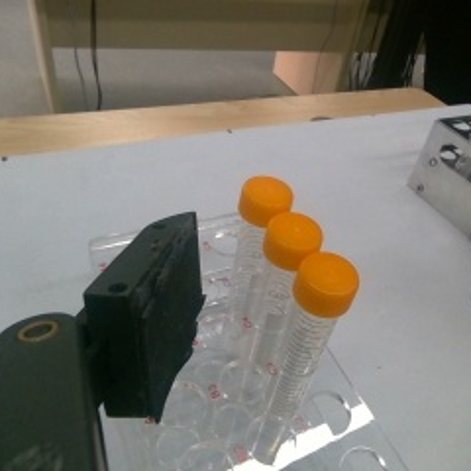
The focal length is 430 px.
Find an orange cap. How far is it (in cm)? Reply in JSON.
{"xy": [324, 289], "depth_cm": 13.5}
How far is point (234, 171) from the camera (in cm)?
38.7
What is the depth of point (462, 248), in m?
0.368
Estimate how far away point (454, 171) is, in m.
0.377
